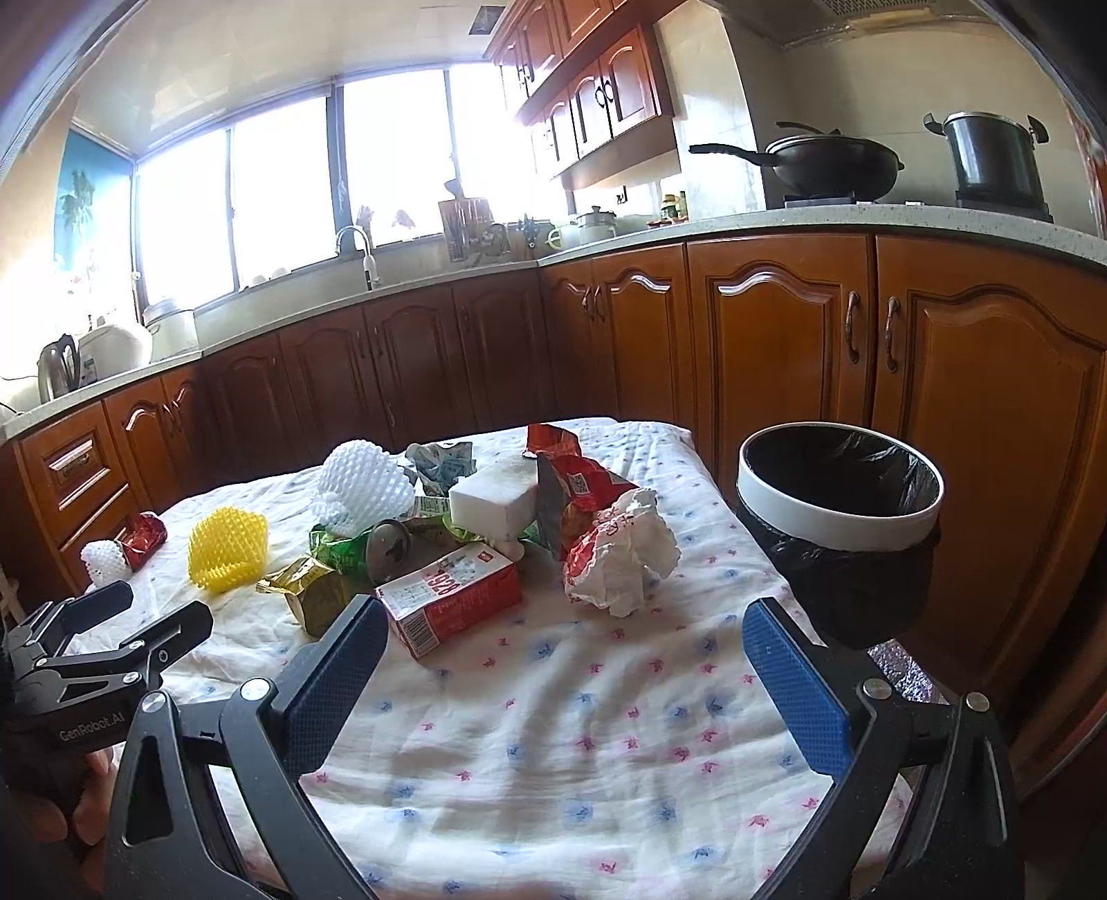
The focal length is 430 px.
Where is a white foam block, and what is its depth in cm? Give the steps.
Pixel: (493, 501)
Edges: (449, 498), (536, 498)
Apparent span = 536 - 449 = 87 px
True span ≈ 5.8 cm
Distance = focal length × true span / apparent span = 430 × 5.8 / 87 = 28.7 cm
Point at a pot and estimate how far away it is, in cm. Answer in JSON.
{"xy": [816, 163], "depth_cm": 57.1}
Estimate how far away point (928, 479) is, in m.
0.281
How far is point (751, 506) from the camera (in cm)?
31.7
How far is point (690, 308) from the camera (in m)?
0.866
